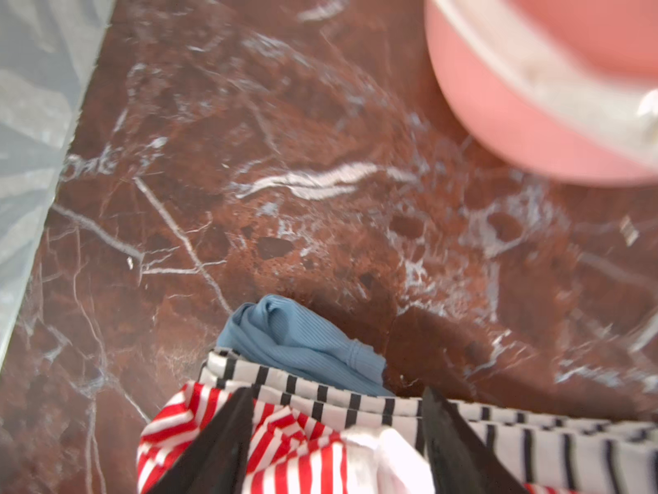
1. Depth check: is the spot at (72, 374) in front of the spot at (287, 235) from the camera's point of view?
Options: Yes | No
No
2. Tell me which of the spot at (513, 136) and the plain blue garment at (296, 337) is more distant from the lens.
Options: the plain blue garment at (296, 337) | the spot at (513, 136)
the plain blue garment at (296, 337)
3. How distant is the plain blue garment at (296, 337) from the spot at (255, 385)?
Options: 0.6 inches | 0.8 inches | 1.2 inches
1.2 inches
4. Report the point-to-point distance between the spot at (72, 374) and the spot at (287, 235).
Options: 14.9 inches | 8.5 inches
8.5 inches
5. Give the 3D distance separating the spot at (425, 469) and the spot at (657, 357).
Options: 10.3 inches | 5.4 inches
5.4 inches
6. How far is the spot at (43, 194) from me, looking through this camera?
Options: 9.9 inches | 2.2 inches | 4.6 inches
9.9 inches
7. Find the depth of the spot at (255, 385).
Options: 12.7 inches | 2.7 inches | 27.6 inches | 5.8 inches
5.8 inches
